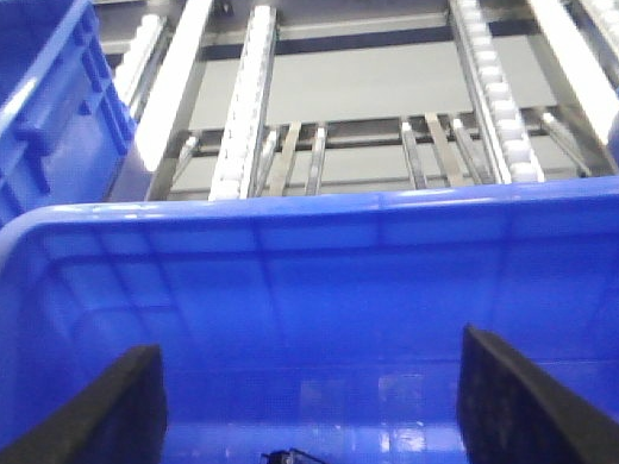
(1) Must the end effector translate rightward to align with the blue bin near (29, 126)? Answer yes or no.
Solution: no
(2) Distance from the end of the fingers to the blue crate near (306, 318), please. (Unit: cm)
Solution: 27.3 cm
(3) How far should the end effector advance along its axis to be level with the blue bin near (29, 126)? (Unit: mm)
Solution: 342 mm
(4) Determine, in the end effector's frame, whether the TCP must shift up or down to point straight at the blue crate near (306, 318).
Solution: down
